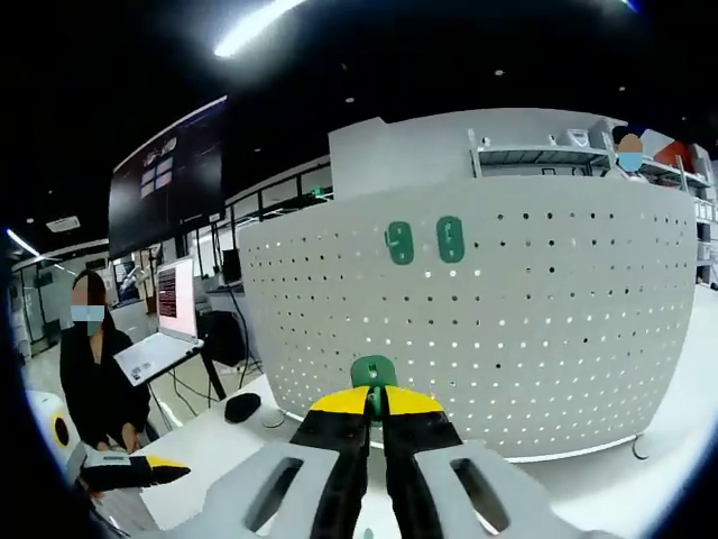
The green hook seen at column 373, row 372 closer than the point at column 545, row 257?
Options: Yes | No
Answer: Yes
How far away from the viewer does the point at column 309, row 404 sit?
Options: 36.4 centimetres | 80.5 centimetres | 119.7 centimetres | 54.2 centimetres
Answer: 36.4 centimetres
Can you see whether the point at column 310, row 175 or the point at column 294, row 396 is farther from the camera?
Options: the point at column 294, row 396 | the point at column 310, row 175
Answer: the point at column 310, row 175
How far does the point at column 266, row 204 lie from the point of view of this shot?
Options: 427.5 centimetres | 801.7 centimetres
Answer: 427.5 centimetres
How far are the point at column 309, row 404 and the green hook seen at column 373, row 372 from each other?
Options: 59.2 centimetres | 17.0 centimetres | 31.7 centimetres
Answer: 31.7 centimetres
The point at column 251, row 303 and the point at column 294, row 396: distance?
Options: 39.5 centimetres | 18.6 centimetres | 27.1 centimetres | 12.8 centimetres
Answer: 18.6 centimetres
